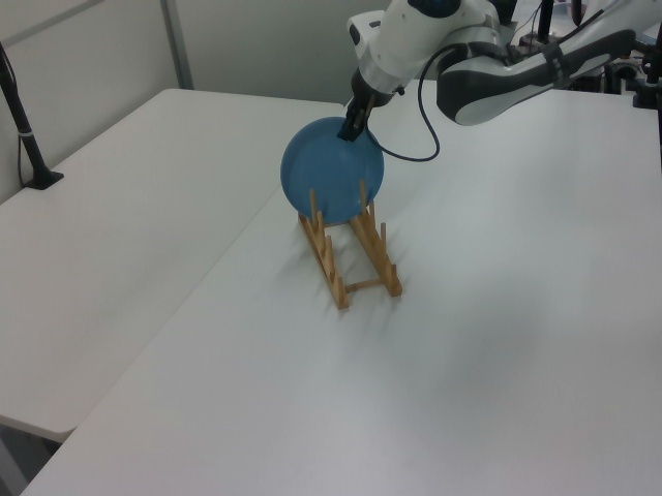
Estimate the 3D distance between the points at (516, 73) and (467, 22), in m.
0.100
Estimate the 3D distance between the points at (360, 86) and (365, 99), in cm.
2.5
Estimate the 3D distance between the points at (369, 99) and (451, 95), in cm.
17.5
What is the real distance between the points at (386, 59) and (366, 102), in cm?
11.6
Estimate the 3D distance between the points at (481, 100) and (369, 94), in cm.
20.4
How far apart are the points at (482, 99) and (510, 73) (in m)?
0.049
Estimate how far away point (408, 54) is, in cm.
87.3
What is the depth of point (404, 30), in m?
0.841
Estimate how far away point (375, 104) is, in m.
1.016
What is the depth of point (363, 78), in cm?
98.0
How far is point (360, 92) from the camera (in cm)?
100.2
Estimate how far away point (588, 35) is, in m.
0.804
